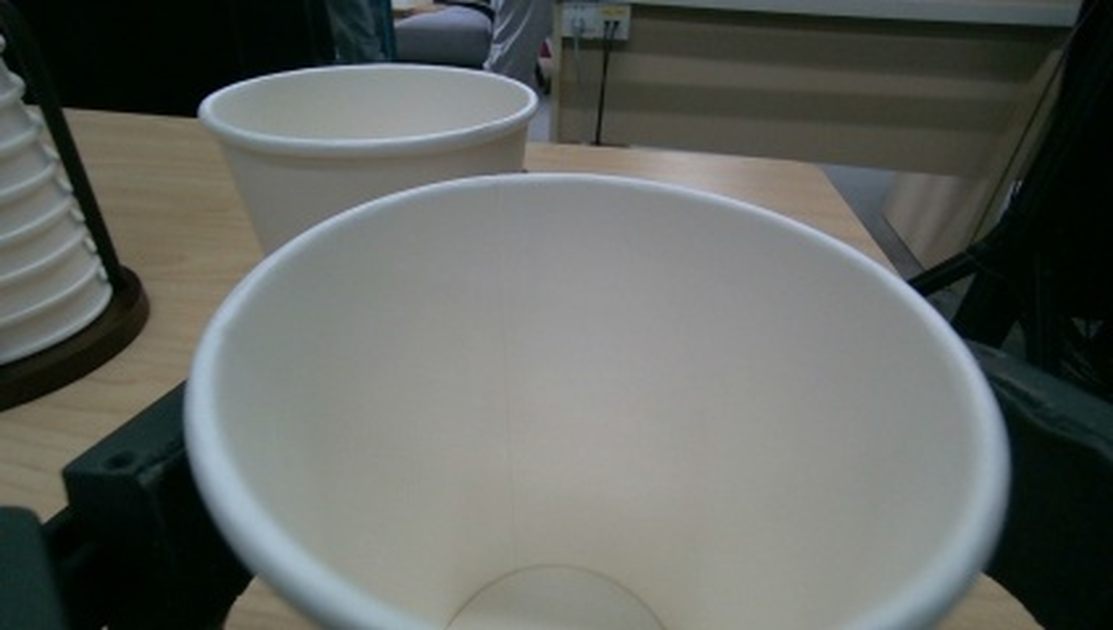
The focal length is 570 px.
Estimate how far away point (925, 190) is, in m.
1.808
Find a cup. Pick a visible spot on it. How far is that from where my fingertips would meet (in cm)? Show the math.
Where the fingertips would meet: pixel (599, 348), depth ~ 11.2 cm
Cup: pixel (628, 413), depth ~ 10.9 cm
Forward = object depth - fingertip depth = 10.9 - 11.2 = -0.3 cm
Right of the fingertips ~ 0.5 cm
Down from the fingertips ~ 1.2 cm
Total distance = sqrt(forward**2 + right**2 + down**2) = sqrt((-0.3)**2 + 0.5**2 + 1.2**2) = 1.3 cm
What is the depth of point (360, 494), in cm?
8.5
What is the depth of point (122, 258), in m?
0.297
